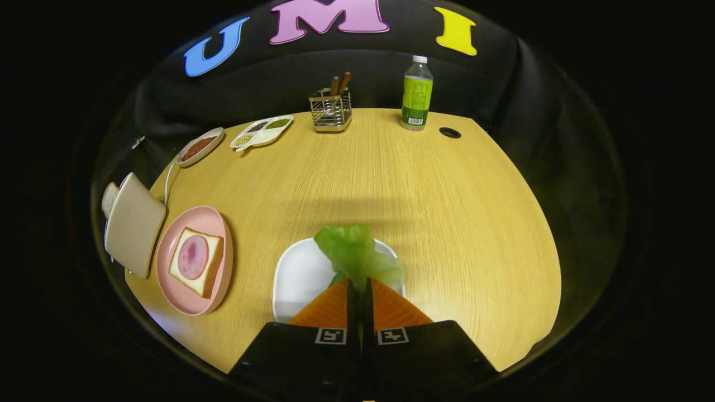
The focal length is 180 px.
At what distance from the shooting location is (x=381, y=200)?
26.4 cm

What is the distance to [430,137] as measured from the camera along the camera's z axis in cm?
36.9

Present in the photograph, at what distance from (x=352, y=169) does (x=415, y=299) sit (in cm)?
24.6

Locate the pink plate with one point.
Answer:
(167, 278)

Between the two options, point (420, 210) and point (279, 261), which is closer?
point (279, 261)

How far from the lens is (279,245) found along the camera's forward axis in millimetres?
224

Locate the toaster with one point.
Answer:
(132, 223)

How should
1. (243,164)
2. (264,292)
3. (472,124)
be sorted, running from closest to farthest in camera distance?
(264,292) < (243,164) < (472,124)

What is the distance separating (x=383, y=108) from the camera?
0.536m

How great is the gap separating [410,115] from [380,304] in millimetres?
408

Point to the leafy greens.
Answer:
(357, 253)

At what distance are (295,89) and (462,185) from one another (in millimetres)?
592

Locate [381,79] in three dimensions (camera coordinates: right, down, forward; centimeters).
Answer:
(5.6, -46.8, 43.8)

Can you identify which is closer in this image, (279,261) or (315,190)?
(279,261)

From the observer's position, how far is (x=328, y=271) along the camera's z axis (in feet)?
0.654

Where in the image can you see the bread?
(197,261)

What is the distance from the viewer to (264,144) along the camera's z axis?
0.374 m

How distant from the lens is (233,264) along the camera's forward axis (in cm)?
20.2

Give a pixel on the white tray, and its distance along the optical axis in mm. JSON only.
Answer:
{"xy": [299, 276], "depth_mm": 194}

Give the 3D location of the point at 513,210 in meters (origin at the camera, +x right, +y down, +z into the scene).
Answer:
(0.260, 0.003, 0.239)

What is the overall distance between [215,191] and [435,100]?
74.6 centimetres

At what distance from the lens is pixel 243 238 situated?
0.230 meters
